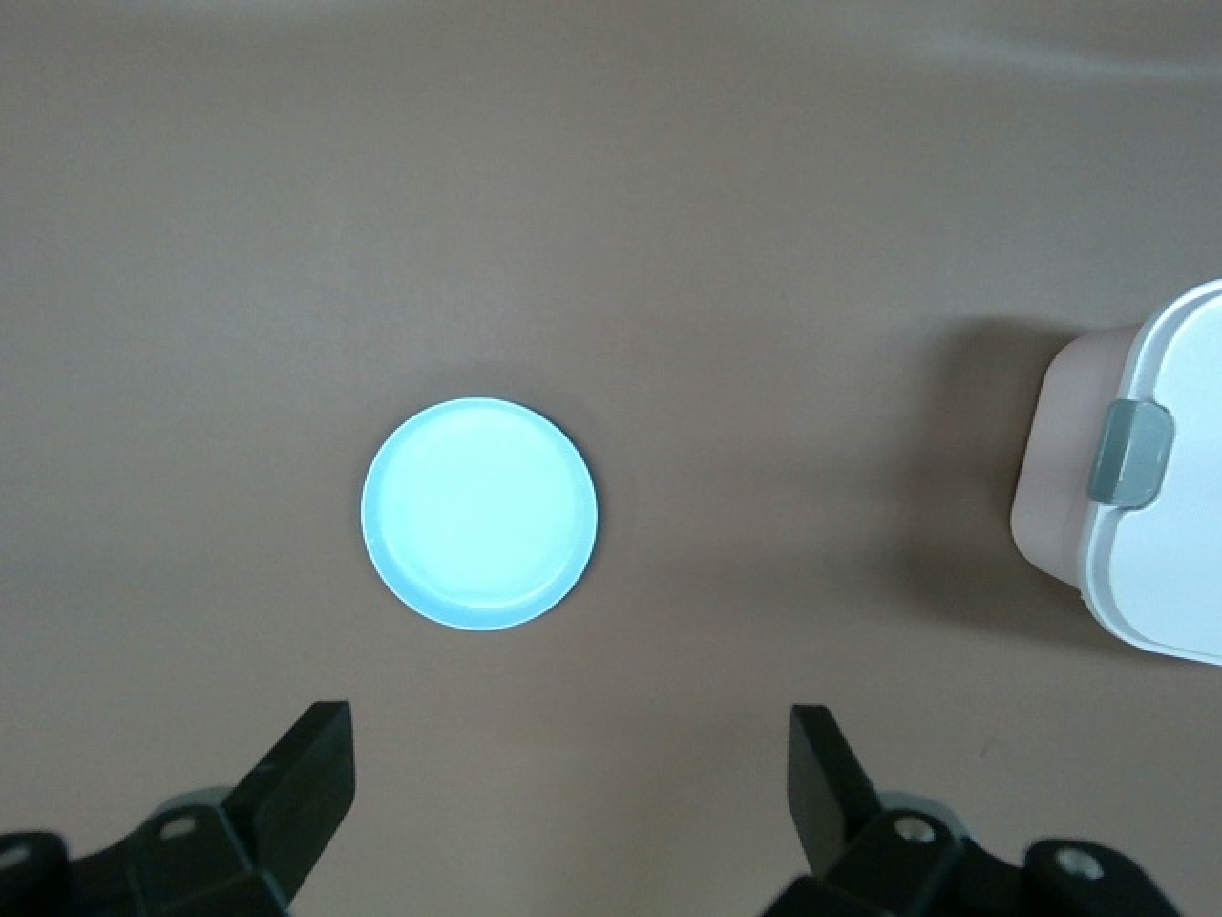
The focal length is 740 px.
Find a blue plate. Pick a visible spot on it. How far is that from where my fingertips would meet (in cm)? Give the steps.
Where the fingertips would meet: pixel (570, 746), depth: about 16.4 cm
Blue plate: pixel (480, 514), depth: about 59.8 cm
Forward = object depth - fingertip depth = 59.8 - 16.4 = 43.4 cm
Right of the fingertips: about -10.0 cm
Down from the fingertips: about -2.3 cm
Distance = sqrt(forward^2 + right^2 + down^2) = sqrt(43.4^2 + (-10.0)^2 + (-2.3)^2) = 44.6 cm
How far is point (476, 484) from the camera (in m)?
0.59
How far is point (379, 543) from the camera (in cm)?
58.9
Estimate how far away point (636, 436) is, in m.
0.60
